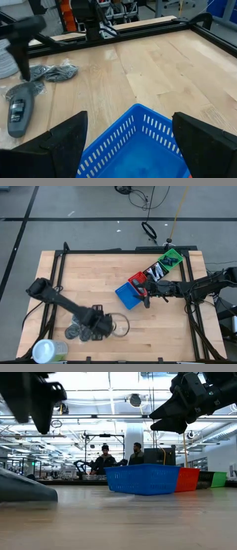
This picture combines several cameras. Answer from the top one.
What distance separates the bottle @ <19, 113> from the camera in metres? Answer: approx. 0.321 m
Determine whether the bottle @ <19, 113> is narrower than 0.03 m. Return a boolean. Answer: false
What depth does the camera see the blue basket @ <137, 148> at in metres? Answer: approx. 0.263 m
